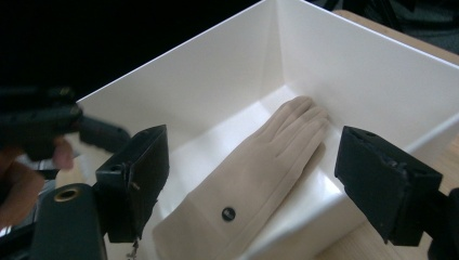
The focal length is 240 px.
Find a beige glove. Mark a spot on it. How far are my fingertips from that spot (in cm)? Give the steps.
Where the fingertips would meet: pixel (247, 143), depth ~ 11.2 cm
Beige glove: pixel (209, 230), depth ~ 24.5 cm
Forward = object depth - fingertip depth = 24.5 - 11.2 = 13.3 cm
Right of the fingertips ~ -2.9 cm
Down from the fingertips ~ 9.8 cm
Total distance = sqrt(forward**2 + right**2 + down**2) = sqrt(13.3**2 + (-2.9)**2 + 9.8**2) = 16.8 cm
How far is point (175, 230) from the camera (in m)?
0.258
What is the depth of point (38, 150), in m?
0.163
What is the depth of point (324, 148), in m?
0.279
